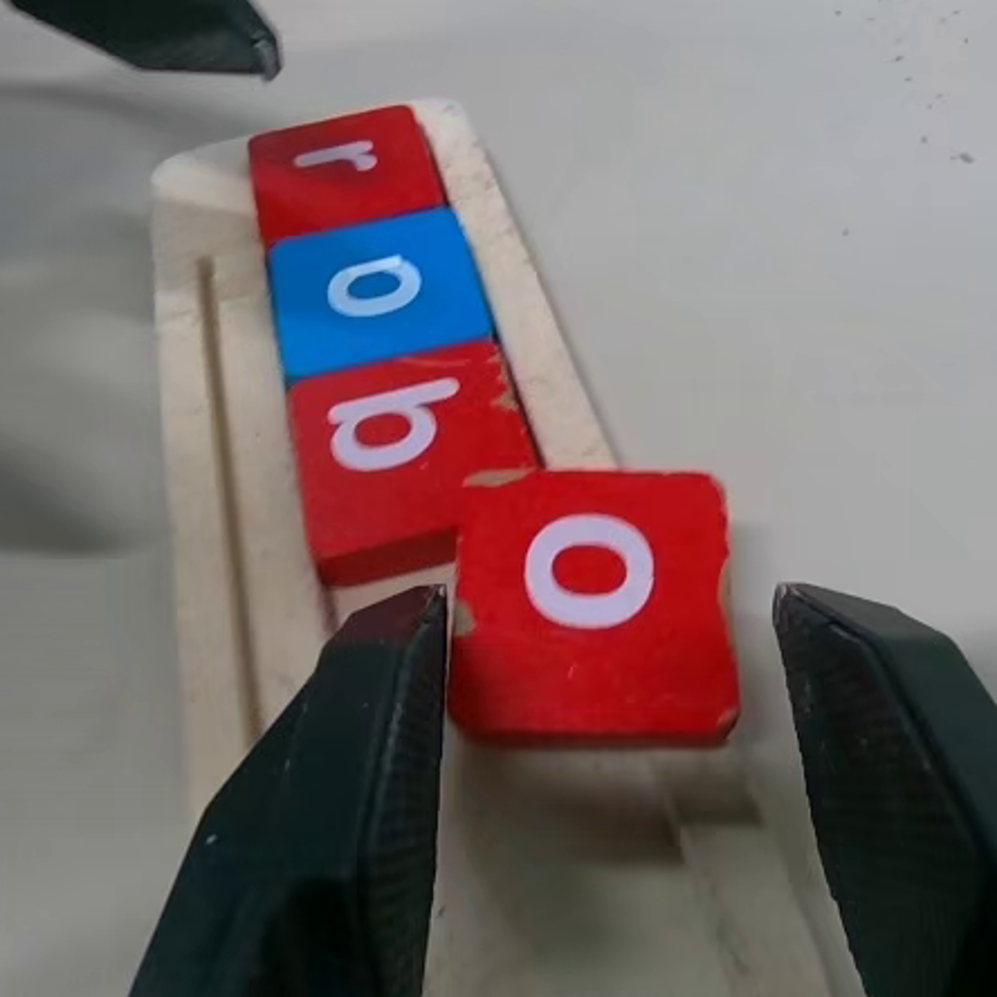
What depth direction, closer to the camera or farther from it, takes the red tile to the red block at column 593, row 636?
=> Closer
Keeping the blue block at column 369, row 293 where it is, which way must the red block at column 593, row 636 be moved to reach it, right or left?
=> Left
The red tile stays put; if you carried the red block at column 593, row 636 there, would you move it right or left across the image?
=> Left
